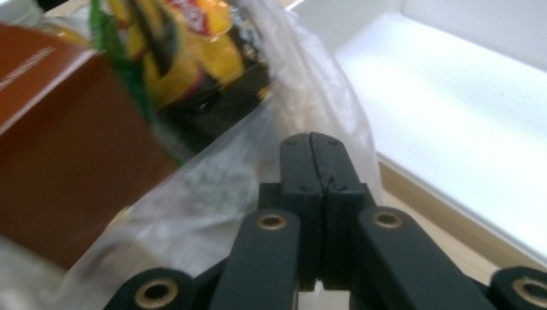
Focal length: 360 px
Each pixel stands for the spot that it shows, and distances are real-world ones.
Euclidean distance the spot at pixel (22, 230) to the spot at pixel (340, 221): 92 mm
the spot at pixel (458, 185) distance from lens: 269 mm
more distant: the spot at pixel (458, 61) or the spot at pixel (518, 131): the spot at pixel (458, 61)
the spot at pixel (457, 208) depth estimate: 235 mm
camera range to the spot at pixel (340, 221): 81 mm
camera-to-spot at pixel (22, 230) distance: 106 mm
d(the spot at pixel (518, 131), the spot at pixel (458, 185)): 80 mm
